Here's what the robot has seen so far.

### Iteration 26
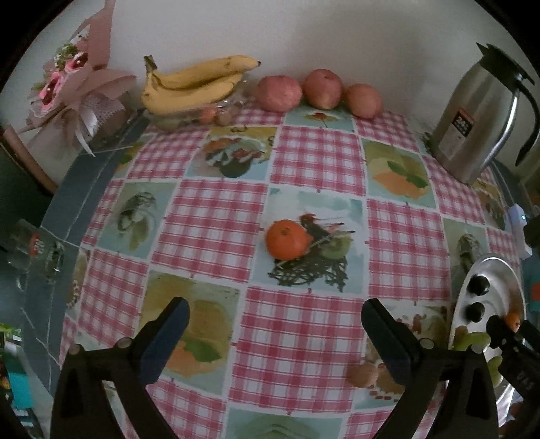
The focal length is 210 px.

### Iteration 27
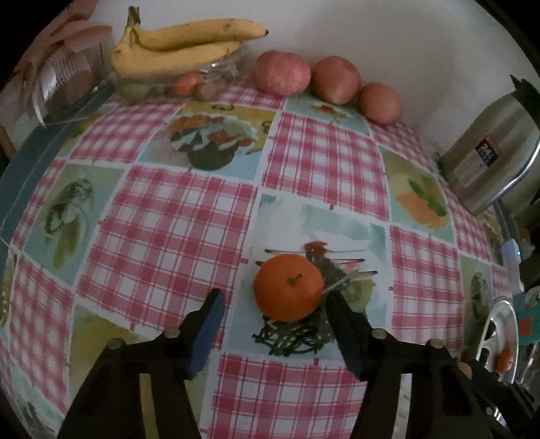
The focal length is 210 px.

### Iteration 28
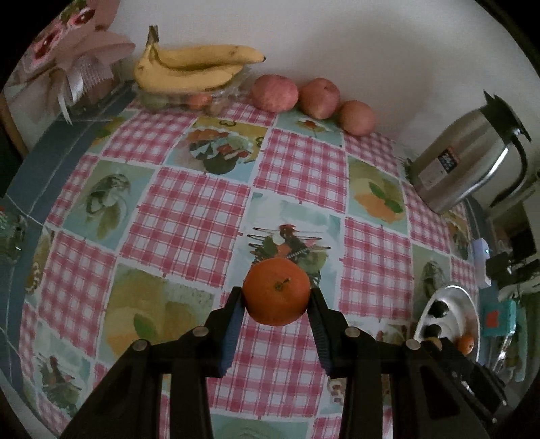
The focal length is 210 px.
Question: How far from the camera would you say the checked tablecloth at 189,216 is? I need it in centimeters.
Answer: 21.4 cm

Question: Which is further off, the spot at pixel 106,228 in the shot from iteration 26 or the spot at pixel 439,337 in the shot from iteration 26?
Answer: the spot at pixel 106,228 in the shot from iteration 26

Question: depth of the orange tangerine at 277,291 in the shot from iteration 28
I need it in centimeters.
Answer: 10.2 cm

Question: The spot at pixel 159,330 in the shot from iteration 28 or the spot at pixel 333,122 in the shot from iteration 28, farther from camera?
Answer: the spot at pixel 333,122 in the shot from iteration 28

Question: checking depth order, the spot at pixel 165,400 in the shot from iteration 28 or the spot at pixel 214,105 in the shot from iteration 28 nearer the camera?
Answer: the spot at pixel 165,400 in the shot from iteration 28

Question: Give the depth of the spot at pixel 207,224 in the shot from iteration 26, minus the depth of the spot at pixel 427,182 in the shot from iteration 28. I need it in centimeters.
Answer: -6.0 cm

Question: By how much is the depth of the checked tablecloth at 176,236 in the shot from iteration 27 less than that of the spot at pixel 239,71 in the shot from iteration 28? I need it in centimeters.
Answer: 12.7 cm

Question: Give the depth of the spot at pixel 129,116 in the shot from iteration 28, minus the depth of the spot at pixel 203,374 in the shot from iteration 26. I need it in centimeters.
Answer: 8.7 cm

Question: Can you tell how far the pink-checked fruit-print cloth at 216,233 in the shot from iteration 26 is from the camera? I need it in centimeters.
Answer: 22.7 cm

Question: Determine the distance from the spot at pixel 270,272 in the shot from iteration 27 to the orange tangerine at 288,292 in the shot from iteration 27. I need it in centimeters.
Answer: 1.4 cm

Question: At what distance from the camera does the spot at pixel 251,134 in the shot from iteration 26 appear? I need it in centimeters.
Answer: 29.1 cm

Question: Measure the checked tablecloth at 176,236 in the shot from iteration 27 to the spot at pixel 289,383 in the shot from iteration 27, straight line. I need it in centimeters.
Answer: 12.6 cm

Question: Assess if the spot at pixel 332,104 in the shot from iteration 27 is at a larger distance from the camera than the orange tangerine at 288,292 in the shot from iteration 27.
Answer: yes

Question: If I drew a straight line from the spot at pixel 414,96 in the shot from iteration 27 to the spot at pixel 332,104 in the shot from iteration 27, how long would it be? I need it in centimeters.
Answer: 17.1 cm

